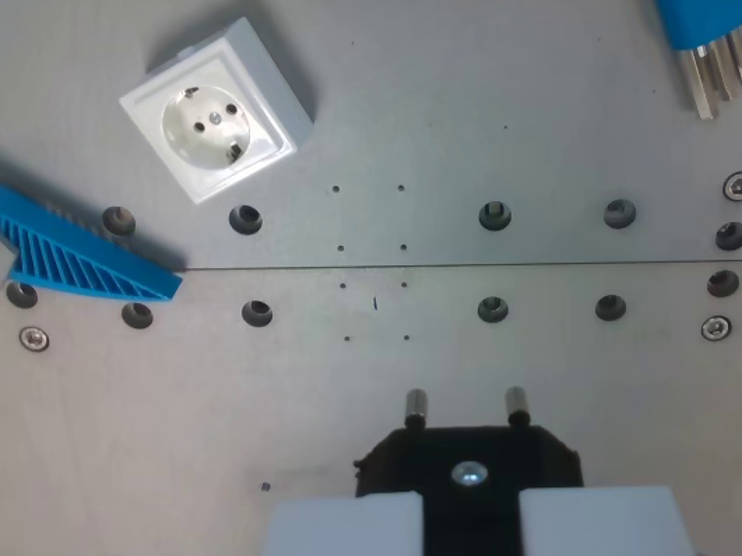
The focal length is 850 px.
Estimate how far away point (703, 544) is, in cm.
59.4
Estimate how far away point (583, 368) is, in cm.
52.3
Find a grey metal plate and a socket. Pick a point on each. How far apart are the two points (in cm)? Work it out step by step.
Grey metal plate: at (467, 73), depth ~ 43.6 cm
Socket: at (218, 112), depth ~ 41.0 cm
Difference in the image plane ~ 12.3 cm
Depth difference = 43.6 - 41.0 = 2.6 cm
Straight-line distance = sqrt(difference in the image plane**2 + depth difference**2) = sqrt(12.3**2 + 2.6**2) = 12.6 cm
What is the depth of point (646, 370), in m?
0.525
